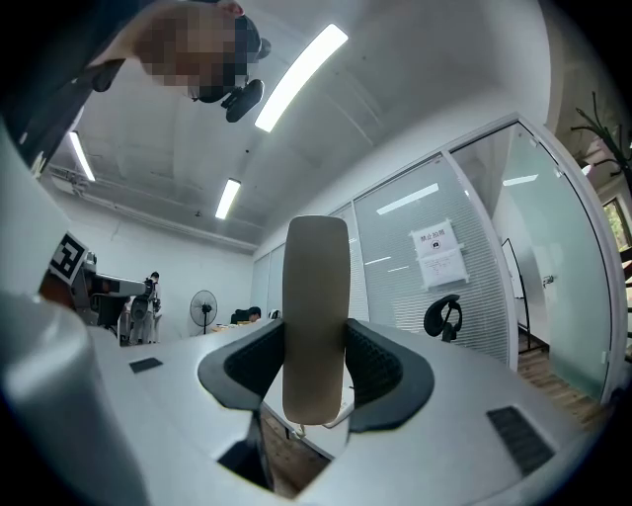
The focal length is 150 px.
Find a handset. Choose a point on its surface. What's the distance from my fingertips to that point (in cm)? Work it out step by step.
Where the fingertips would meet: pixel (306, 319), depth ≈ 10.7 cm
Handset: pixel (316, 316), depth ≈ 9.1 cm
Ahead = object depth − fingertip depth = 9.1 − 10.7 = -1.6 cm
Right of the fingertips ≈ 0.7 cm
Down from the fingertips ≈ -0.9 cm
Distance = √(ahead² + right² + down²) = √((-1.6)² + 0.7² + (-0.9)²) = 2.0 cm
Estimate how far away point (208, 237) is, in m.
3.039
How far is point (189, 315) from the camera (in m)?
2.602
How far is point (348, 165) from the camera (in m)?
1.877
